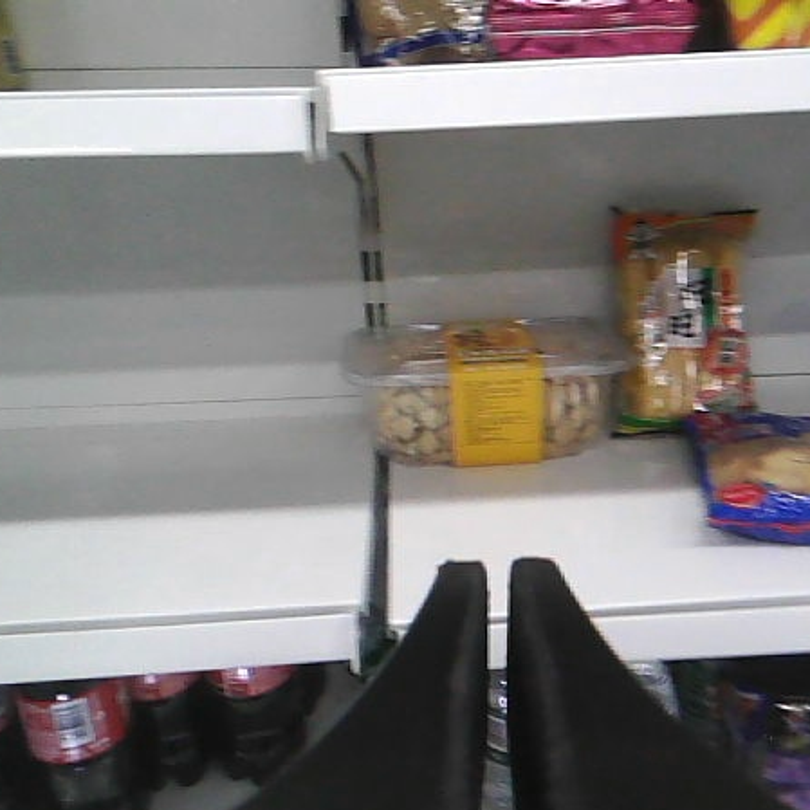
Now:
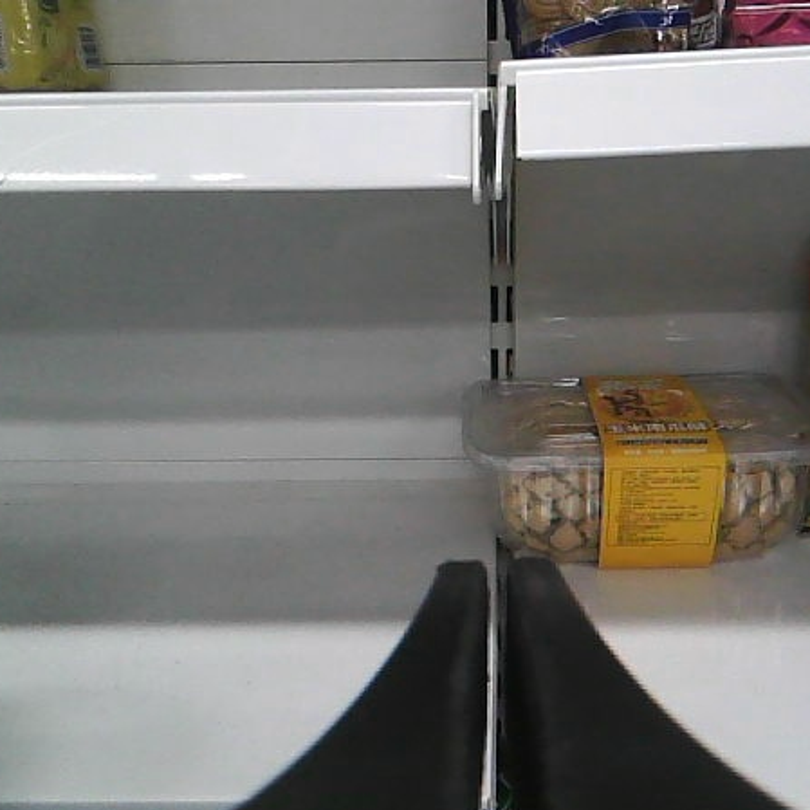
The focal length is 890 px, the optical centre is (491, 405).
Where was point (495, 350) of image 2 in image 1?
[369, 304]
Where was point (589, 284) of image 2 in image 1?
[444, 249]
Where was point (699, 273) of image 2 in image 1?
[530, 238]
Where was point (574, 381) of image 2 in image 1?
[435, 327]
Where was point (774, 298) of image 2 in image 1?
[590, 258]
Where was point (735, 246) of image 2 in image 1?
[556, 216]
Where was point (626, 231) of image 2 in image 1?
[471, 206]
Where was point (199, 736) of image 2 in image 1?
[140, 580]
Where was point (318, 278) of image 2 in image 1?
[221, 248]
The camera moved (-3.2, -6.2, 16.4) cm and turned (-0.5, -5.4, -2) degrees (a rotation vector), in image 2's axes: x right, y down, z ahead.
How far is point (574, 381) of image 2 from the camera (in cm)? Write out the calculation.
Same point in image 1: (435, 327)
Lens distortion: small
With the camera's turn undone = (435, 327) rotated by (0.5, 5.4, 2) degrees = (522, 319)
Shift in y = 319 - 381 = -62 px
Pixels from centre = 319 - 405 = -86 px
Depth = (focal length * move down - pixels from centre * move ahead) / shift = (890 * (-6.2) - (-86) * 16.4) / (-62) = (-5518 - (-1410.4)) / (-62) = -4107.6 / (-62) = 66.3 cm
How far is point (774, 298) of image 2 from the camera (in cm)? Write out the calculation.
Same point in image 1: (590, 258)
Lens distortion: small
With the camera's turn undone = (590, 258) rotated by (0.5, 5.4, 2) degrees = (682, 253)
Shift in x = 682 - 774 = -92 px
Pixels from centre = 682 - 491 = 191 px
Depth = (focal length * move right - pixels from centre * move ahead) / shift = (890 * (-3.2) - 191 * 16.4) / (-92) = (-2848 - 3132.4) / (-92) = -5980.4 / (-92) = 65.0 cm
